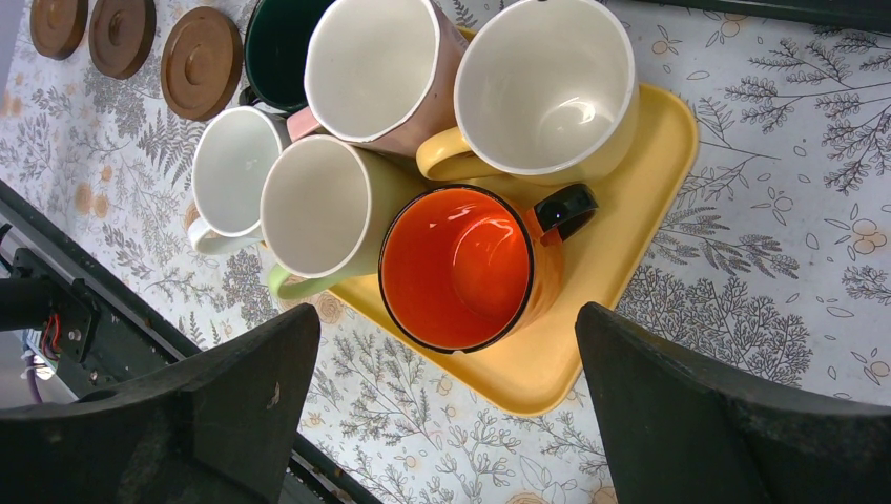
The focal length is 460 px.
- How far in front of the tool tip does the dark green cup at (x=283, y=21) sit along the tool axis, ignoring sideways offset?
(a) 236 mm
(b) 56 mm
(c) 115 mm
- a
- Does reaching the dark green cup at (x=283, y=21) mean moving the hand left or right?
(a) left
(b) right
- a
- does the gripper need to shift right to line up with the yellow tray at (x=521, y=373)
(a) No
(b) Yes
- b
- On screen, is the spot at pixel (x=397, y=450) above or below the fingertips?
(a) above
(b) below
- b
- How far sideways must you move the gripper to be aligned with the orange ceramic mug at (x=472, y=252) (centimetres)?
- Right 1.6 cm.
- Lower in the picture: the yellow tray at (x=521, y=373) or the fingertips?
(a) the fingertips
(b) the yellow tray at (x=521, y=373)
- b
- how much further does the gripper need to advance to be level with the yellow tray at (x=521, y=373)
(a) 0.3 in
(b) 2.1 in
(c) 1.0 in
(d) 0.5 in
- b
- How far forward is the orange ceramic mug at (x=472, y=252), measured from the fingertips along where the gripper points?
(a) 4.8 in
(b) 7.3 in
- a
